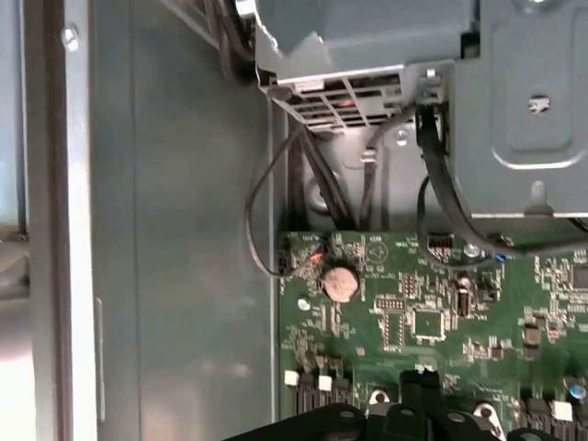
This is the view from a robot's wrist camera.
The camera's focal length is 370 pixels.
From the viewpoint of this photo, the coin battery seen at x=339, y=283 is 8.1 inches away.
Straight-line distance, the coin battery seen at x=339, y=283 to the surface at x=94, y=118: 5.9 inches.
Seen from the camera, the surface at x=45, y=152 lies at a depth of 3.4 inches.
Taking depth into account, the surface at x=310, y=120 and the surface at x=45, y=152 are 5.1 inches apart.
